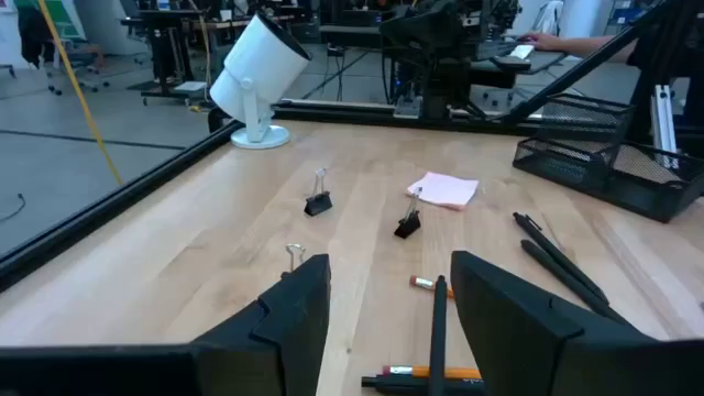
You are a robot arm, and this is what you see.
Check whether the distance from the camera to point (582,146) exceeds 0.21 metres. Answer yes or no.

Yes.

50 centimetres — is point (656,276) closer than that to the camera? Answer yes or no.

Yes.

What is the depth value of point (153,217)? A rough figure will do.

About 40 centimetres from the camera.

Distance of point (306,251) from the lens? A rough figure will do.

35 centimetres or so.

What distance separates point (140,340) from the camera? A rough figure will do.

It's roughly 26 centimetres from the lens.

